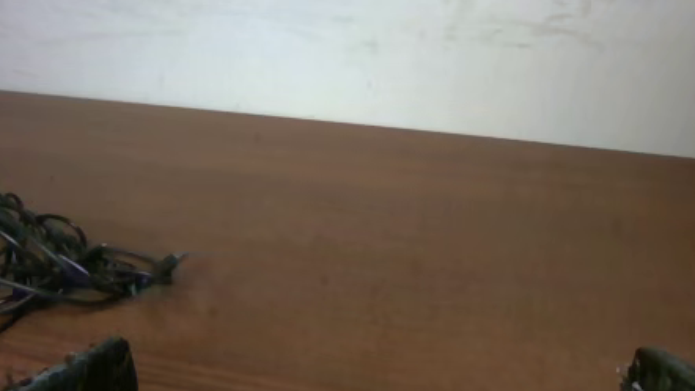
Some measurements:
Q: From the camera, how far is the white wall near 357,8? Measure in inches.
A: 22.3 inches
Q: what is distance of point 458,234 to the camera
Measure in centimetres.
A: 43.0 centimetres
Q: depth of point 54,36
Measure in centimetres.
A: 65.3 centimetres
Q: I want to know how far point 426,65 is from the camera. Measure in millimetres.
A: 584 millimetres
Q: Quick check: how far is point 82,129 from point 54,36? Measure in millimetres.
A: 147 millimetres
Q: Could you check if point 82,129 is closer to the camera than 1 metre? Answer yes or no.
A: yes
